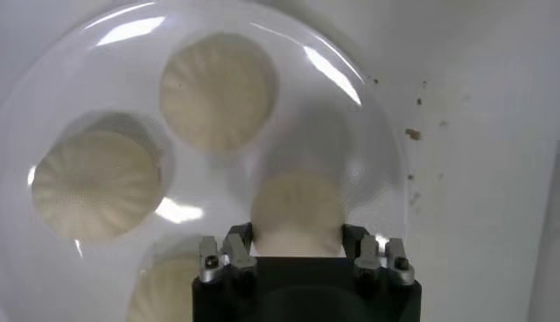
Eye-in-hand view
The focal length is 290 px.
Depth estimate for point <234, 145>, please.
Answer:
23 cm.
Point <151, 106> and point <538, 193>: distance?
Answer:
36 cm.
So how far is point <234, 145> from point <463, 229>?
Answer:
23 cm.
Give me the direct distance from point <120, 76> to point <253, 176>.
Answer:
13 cm.
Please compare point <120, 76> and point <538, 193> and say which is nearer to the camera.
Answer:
Point <120, 76>.
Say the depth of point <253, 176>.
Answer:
24 cm.
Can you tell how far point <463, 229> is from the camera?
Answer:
27 cm.
